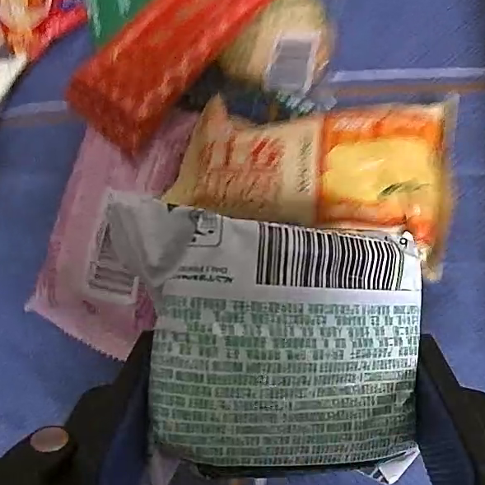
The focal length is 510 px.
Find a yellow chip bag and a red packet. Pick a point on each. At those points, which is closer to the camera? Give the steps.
Yellow chip bag: pixel (347, 169), depth ~ 15.6 cm
Red packet: pixel (35, 2), depth ~ 25.5 cm
Comparison: 15.6 < 25.5
Answer: yellow chip bag
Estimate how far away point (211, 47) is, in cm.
19.1
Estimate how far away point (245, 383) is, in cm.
9.5
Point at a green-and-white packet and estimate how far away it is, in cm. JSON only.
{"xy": [287, 333], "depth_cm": 9.8}
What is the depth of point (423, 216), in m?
0.154
